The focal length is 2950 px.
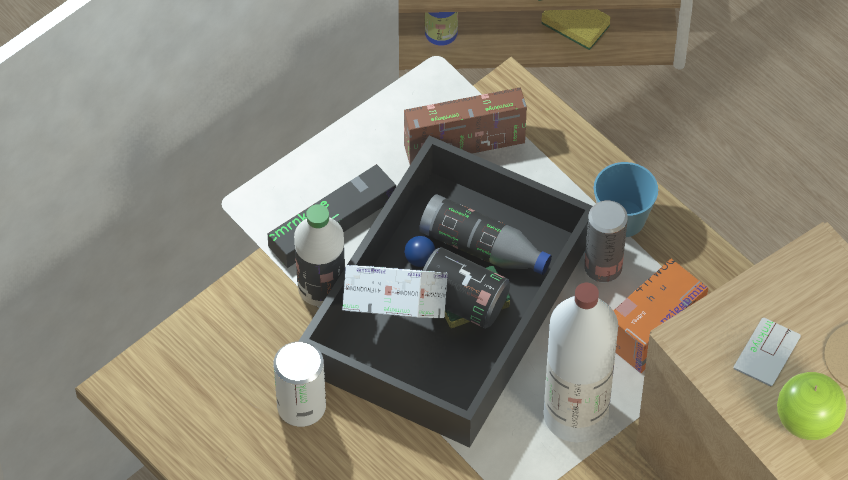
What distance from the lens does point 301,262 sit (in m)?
3.999

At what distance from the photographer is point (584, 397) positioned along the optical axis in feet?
12.660

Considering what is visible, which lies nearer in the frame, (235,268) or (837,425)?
(837,425)

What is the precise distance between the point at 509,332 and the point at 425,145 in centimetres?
29.5

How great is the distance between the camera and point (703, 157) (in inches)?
207.76

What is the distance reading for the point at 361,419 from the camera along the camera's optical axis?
3981 millimetres

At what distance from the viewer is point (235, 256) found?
468.3 cm

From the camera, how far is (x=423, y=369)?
4.018 m

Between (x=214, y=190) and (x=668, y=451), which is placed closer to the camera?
(x=668, y=451)

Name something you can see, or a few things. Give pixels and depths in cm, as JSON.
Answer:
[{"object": "box", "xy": [468, 122], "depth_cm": 414.6}, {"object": "bottle", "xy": [318, 254], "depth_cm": 396.7}]

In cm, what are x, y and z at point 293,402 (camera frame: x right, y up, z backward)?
(-17.3, -21.6, -391.6)

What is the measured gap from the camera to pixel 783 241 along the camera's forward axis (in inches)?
203.97

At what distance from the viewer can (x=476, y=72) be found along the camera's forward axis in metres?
5.378

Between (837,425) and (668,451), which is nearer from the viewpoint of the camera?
(837,425)

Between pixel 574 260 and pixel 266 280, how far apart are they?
42.8 cm

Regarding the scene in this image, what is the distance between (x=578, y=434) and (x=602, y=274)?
0.831ft

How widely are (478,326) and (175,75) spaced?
0.569 m

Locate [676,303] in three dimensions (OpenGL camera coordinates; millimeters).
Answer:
(341, -86, -3991)
